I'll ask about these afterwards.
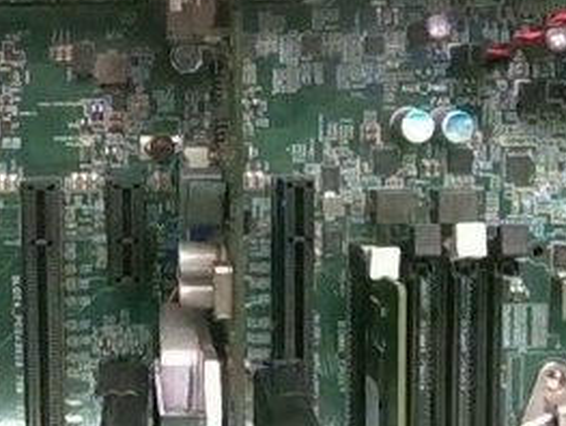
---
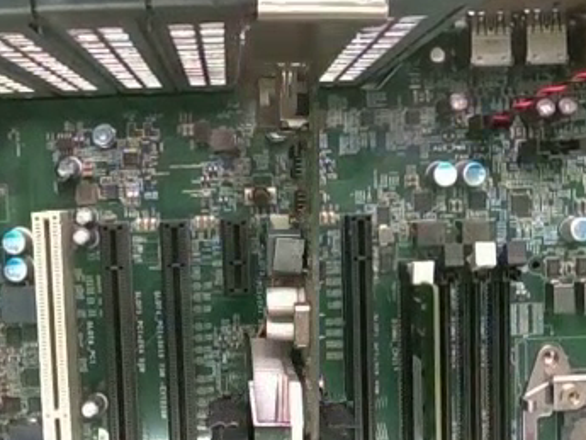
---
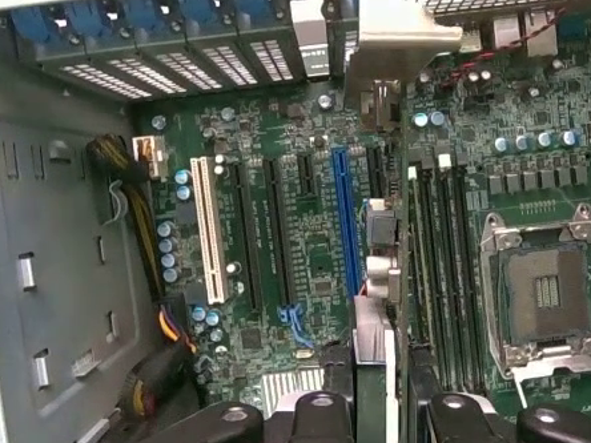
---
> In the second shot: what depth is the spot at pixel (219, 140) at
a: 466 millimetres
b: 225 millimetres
b
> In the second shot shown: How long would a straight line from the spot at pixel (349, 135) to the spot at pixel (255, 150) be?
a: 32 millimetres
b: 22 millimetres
a
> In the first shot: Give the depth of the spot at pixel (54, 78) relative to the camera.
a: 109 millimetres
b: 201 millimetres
b
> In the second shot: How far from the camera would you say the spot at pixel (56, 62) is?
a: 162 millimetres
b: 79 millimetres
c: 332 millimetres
a
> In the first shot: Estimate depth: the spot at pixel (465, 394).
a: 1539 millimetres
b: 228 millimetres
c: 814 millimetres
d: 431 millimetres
b
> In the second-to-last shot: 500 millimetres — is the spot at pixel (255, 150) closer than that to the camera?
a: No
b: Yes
b
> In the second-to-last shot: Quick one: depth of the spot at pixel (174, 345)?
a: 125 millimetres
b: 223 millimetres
b
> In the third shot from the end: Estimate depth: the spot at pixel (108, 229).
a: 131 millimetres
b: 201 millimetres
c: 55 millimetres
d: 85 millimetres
b
